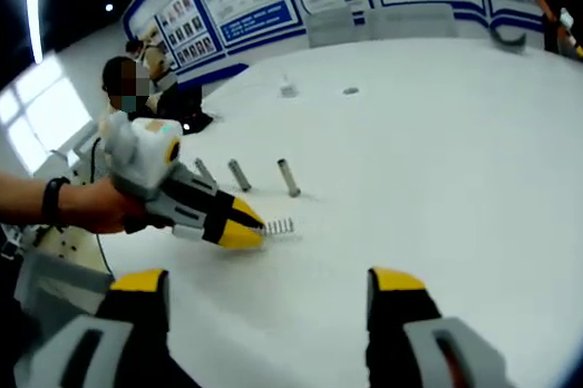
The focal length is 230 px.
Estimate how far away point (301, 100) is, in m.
0.57
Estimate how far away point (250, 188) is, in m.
0.36
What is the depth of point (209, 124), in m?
0.69
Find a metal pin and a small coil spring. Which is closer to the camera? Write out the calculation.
Metal pin: pixel (293, 190), depth ≈ 31.1 cm
Small coil spring: pixel (277, 226), depth ≈ 27.8 cm
Depths: 27.8 < 31.1
Closer to the camera: small coil spring
